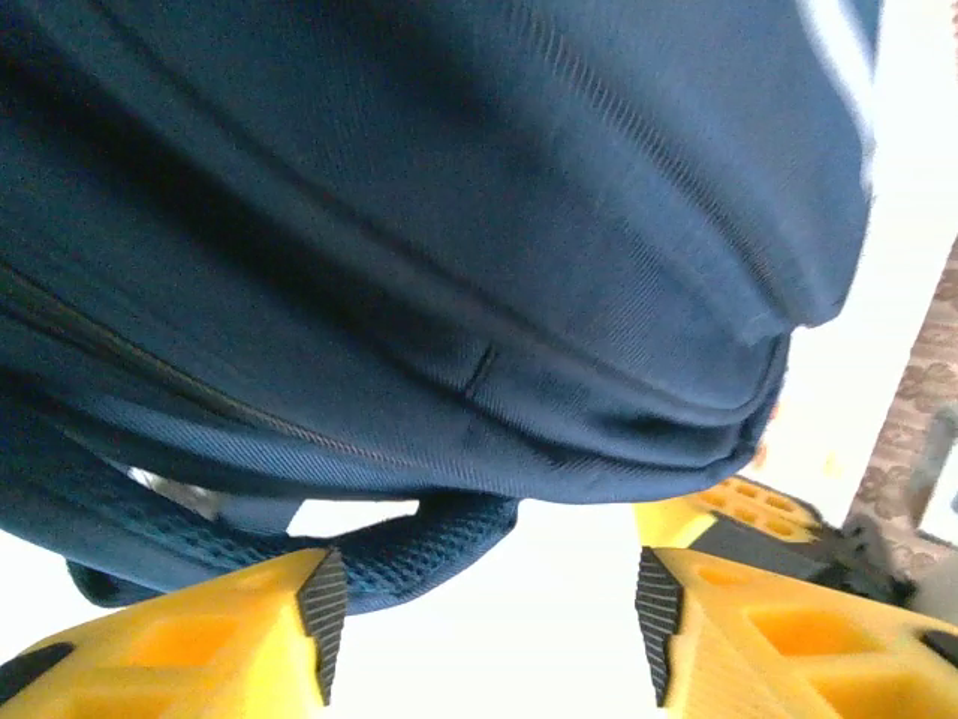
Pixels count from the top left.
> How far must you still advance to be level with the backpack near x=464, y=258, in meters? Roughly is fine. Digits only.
0.02
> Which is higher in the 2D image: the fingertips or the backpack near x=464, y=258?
the backpack near x=464, y=258
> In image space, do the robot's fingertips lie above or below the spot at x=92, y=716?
above
